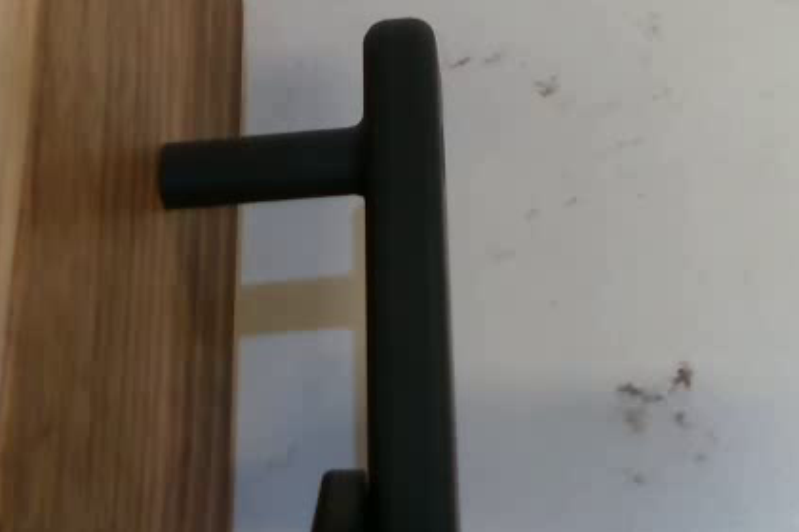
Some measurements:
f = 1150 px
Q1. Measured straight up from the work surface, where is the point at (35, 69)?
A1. 116 millimeters

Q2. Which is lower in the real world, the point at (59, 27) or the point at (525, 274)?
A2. the point at (525, 274)

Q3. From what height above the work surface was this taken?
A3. 255 millimeters

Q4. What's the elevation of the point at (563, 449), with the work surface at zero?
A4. 0 millimeters

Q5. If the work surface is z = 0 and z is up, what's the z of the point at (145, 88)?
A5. 72 millimeters

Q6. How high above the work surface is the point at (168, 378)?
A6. 47 millimeters

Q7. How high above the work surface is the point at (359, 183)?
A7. 56 millimeters

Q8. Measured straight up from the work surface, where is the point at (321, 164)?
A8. 60 millimeters

